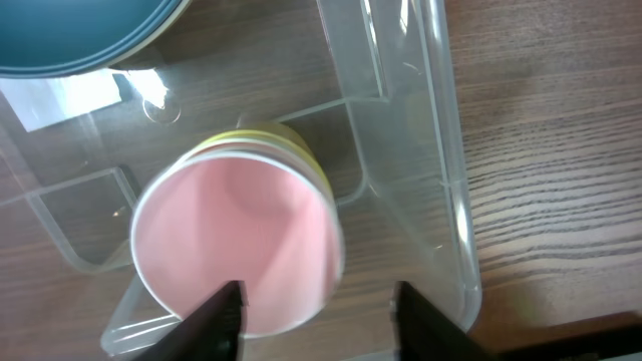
What lateral correction lines the TCP up with the blue bowl at pixel (63, 35), in millimeters? -> Left: 139 millimetres.
Which one, up or down in the camera frame, makes the tool point straight at the blue bowl at pixel (63, 35)? -> Up.
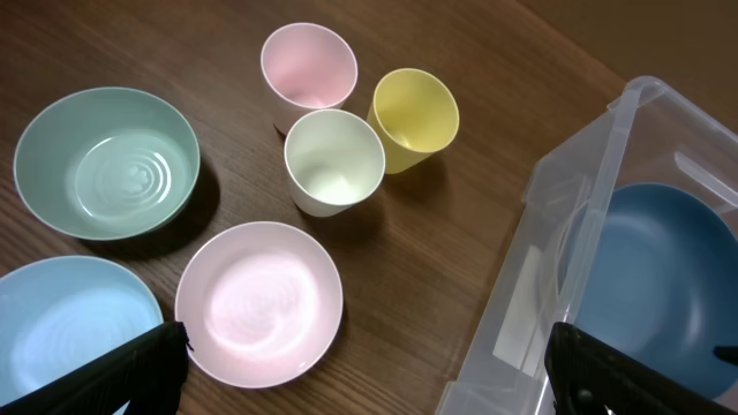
What lateral correction lines the TCP up with the blue bowl at pixel (77, 304), in millimeters? -> Left: 219 millimetres.
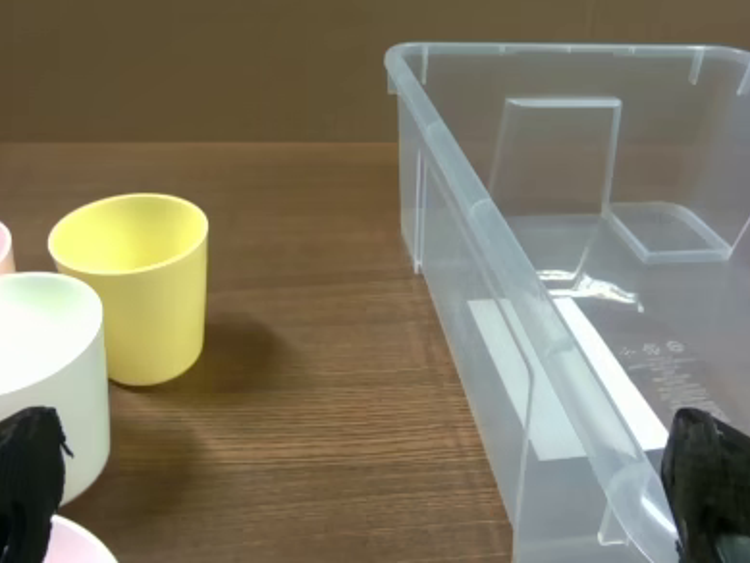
What lateral correction lines the TCP up with the yellow plastic cup at pixel (128, 243), in millimeters? -> Left: 133 millimetres.
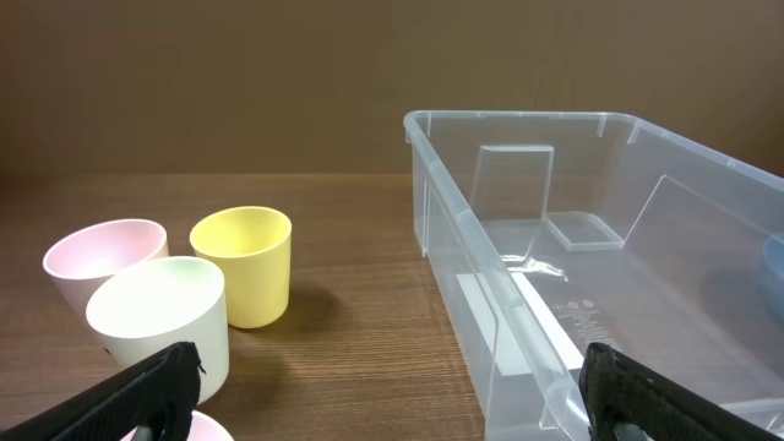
What lateral correction lines the TCP up with the yellow plastic cup at pixel (240, 238), in millimeters? -> Left: 133 millimetres.
